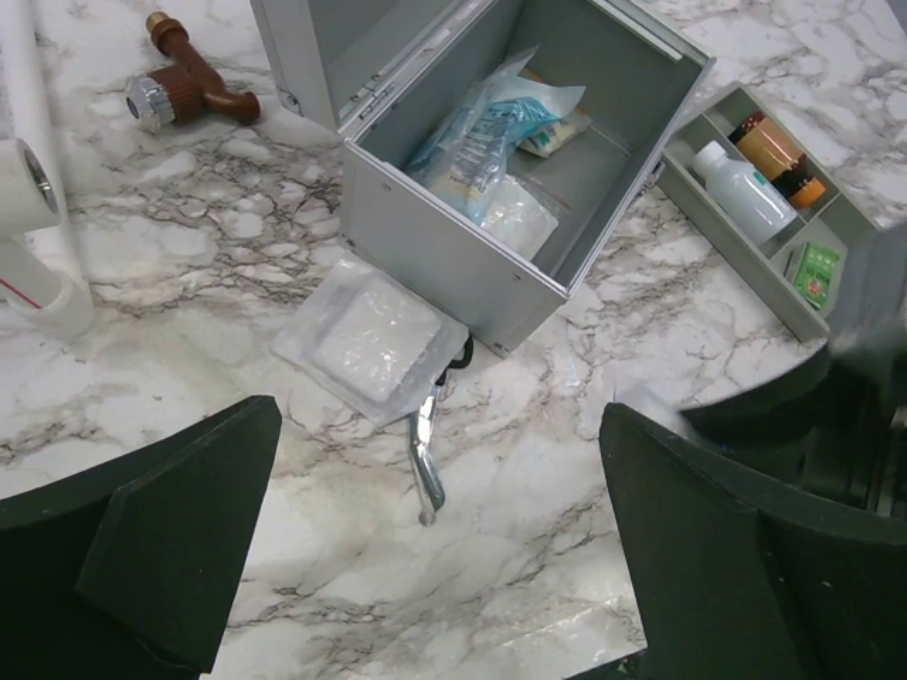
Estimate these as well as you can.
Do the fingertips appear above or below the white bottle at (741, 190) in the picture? below
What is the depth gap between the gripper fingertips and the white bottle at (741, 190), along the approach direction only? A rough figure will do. about 33 centimetres
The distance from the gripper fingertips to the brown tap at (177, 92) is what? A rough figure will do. about 38 centimetres
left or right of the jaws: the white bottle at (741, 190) right
